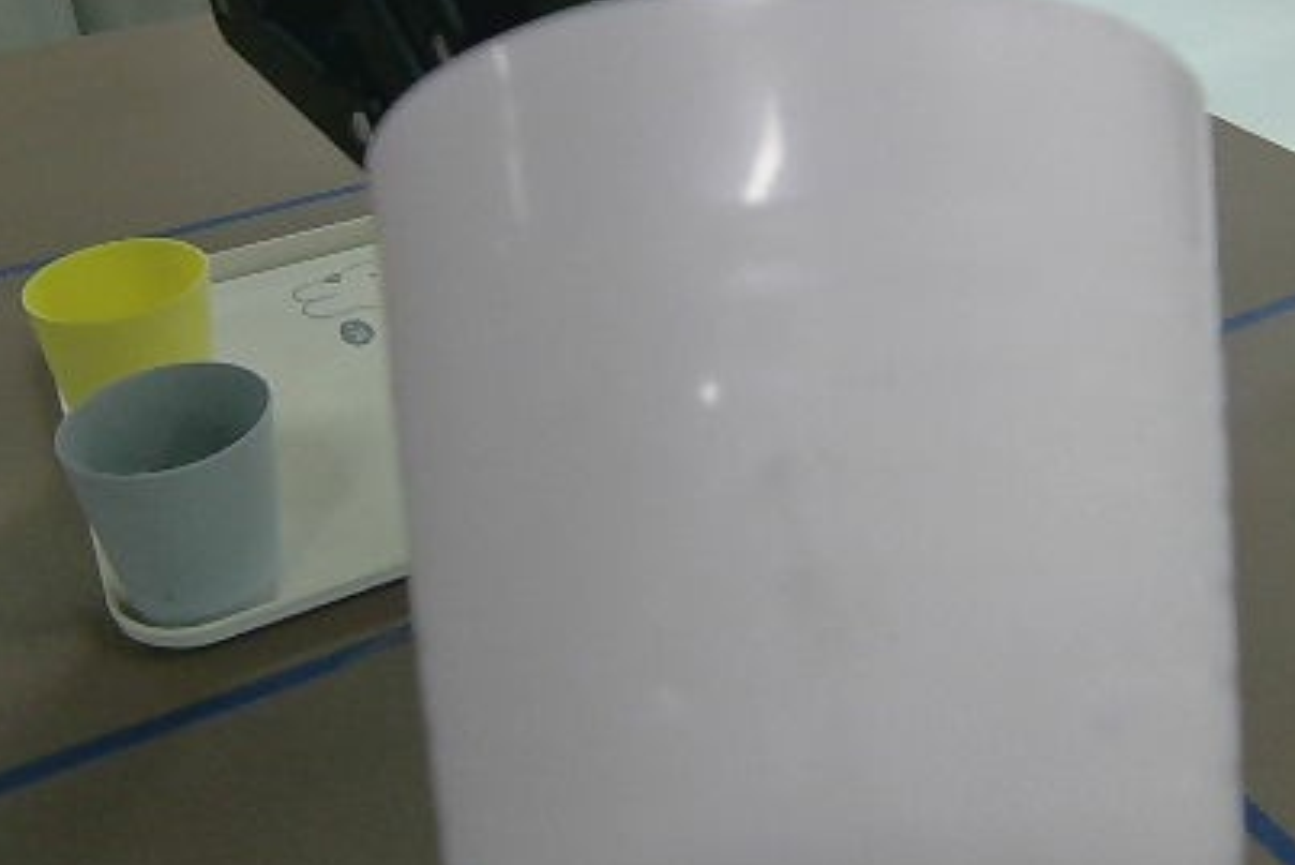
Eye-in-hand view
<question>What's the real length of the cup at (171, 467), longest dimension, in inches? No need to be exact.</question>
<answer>4</answer>
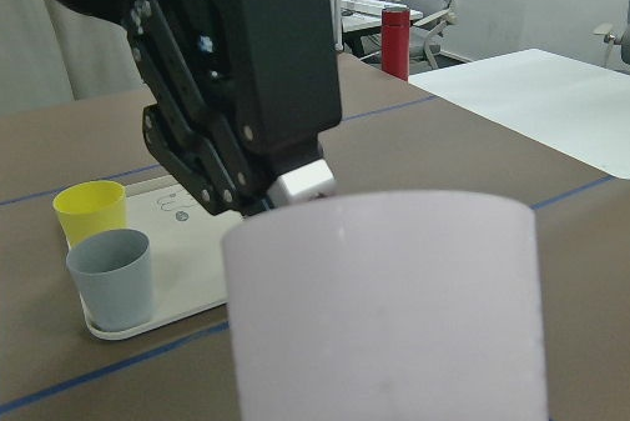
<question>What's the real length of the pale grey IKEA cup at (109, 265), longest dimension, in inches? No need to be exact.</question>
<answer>4</answer>
